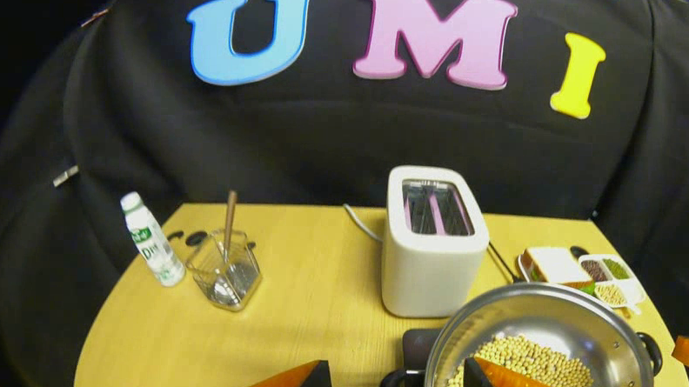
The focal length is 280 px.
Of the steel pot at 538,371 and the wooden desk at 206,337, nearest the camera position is the steel pot.
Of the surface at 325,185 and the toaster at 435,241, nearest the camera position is the toaster at 435,241.
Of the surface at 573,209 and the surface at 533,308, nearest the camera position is the surface at 533,308.
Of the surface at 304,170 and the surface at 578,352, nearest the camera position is the surface at 578,352.
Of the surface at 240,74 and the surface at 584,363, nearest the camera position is the surface at 584,363.
